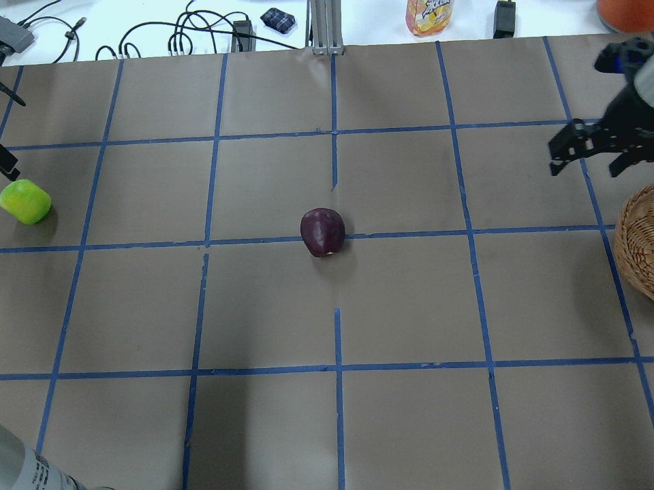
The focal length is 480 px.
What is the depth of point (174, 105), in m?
1.042
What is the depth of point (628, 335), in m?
0.785
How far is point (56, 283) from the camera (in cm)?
87.6
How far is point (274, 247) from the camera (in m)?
0.880
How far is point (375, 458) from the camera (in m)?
0.722
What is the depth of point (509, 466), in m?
0.715
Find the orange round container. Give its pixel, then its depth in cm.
(618, 15), 111.3 cm
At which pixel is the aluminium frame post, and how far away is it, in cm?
(327, 37), 102.3 cm
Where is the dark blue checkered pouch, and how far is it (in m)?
(276, 19), 1.208 m
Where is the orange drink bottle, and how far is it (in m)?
(422, 18), 1.141 m
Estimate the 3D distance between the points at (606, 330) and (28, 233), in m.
1.064
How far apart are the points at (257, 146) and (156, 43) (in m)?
0.500
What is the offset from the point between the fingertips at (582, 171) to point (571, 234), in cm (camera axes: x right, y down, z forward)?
6.6, 9.0, 15.8
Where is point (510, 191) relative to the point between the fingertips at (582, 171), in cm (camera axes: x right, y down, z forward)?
-2.8, 0.8, 20.1
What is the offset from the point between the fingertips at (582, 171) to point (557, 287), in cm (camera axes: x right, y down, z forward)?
2.3, 18.3, 12.1
